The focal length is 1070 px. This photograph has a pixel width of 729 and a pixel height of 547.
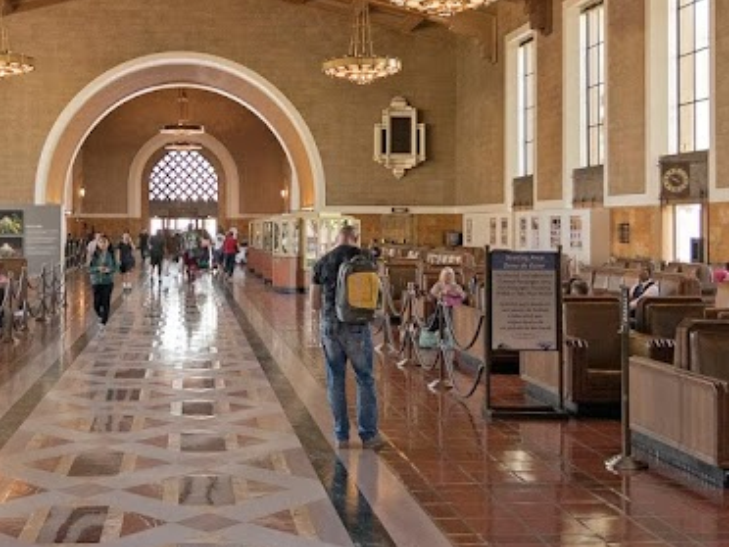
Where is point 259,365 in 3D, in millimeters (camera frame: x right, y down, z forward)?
(-1096, 935, 11078)

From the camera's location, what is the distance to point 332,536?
504 centimetres

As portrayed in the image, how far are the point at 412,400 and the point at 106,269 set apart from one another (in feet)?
24.1

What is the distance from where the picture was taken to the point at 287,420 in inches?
315

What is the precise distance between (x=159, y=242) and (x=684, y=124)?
13034mm

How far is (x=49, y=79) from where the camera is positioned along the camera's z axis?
26.0m

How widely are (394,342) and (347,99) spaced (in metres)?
14.9

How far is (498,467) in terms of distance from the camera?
6554 mm

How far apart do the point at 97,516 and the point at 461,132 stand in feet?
76.2

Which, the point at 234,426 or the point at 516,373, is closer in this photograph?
the point at 234,426

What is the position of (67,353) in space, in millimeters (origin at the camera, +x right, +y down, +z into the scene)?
(-3313, 885, 11788)

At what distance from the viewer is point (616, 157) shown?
1907 centimetres

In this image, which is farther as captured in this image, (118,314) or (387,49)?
(387,49)

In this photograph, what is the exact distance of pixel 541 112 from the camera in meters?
22.6

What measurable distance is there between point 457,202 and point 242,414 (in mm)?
20315

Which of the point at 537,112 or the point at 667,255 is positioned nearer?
the point at 667,255

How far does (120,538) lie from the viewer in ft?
16.1

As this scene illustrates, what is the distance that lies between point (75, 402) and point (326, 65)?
48.6 feet

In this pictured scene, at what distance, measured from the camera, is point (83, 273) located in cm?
2995

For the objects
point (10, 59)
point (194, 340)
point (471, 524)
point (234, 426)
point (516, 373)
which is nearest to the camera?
point (471, 524)

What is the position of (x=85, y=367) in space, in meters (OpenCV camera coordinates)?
(-2.83, 0.94, 10.73)

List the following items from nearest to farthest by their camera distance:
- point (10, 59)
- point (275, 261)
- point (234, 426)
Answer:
point (234, 426), point (10, 59), point (275, 261)

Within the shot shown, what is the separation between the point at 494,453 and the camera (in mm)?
6948
